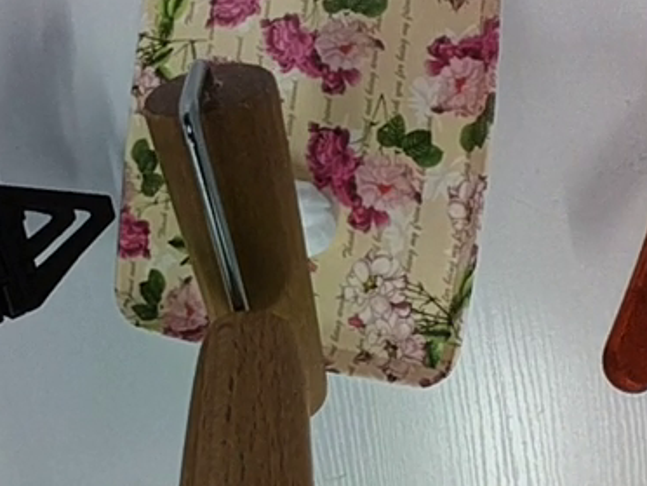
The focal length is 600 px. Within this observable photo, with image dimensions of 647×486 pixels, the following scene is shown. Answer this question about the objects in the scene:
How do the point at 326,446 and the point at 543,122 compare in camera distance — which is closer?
the point at 543,122

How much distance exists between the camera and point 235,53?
0.343 metres

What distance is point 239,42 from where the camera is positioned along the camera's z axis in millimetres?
343

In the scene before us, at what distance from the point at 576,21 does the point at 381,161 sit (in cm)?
13.4

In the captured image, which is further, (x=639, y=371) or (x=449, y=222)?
(x=449, y=222)

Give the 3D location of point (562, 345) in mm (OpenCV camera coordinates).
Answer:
(130, 53, 305)

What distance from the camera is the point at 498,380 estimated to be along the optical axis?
0.316 m

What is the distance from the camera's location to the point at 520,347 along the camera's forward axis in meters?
0.311

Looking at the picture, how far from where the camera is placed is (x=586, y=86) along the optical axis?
29.4cm

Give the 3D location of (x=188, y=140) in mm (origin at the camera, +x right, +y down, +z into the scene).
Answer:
(-27, -21, 116)

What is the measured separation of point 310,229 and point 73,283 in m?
0.181

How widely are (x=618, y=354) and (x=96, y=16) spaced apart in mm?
372

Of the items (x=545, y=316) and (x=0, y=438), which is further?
(x=0, y=438)

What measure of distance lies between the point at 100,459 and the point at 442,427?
9.66 inches

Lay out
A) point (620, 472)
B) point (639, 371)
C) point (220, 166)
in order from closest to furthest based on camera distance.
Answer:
point (220, 166), point (639, 371), point (620, 472)

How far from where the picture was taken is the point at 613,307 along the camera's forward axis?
29.7 cm

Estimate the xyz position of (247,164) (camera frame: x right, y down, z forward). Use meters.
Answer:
(-0.016, -0.017, 0.125)

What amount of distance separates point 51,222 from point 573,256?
0.305m

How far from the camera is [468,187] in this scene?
313mm

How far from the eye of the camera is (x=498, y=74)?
30.4 centimetres

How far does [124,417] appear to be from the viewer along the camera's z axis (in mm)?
385

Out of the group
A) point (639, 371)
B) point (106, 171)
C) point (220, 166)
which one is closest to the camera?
point (220, 166)

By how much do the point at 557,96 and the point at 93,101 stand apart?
0.955ft
